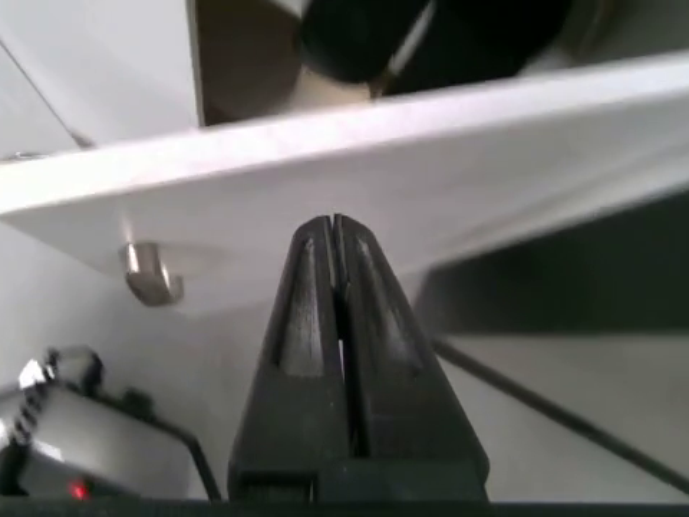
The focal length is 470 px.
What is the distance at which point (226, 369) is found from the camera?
89.3 centimetres

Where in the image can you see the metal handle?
[148, 273]

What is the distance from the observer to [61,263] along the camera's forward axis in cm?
83.0

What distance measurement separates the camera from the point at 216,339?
89.3cm

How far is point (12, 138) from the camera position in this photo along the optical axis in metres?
0.820

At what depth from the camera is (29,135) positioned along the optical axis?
0.827 meters

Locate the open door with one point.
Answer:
(418, 158)

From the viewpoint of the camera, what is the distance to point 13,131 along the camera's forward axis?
32.31 inches
